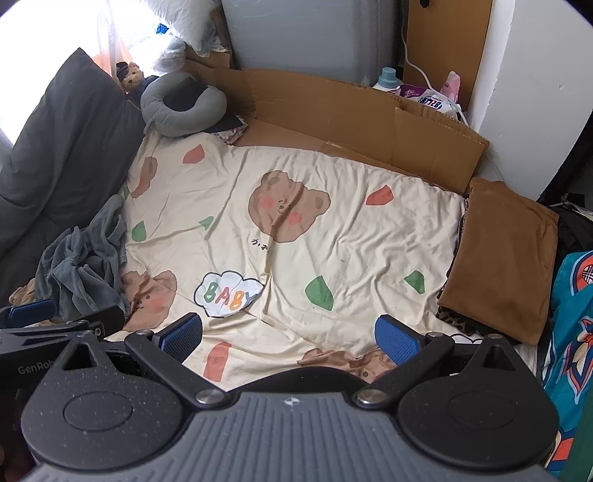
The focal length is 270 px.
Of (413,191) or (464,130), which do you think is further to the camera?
(413,191)

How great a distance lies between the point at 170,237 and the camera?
2.271 feet

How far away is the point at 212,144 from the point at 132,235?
37.6 centimetres

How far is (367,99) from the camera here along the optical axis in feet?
2.035

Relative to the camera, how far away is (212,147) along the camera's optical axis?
0.796 metres

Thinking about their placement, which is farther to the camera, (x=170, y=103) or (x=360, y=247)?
(x=170, y=103)

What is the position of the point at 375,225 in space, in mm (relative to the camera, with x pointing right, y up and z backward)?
(200, 56, -644)

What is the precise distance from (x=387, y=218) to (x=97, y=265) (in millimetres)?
781

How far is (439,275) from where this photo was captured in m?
0.557

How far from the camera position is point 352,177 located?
0.724 m

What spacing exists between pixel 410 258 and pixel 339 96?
0.472 metres

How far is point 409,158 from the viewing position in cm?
67.9

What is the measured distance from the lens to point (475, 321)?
0.461 metres

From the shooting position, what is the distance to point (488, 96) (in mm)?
429

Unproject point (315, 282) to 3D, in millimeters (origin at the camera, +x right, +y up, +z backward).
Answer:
(49, -73, -591)

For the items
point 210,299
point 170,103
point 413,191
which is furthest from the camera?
point 170,103

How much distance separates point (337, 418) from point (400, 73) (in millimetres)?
1019
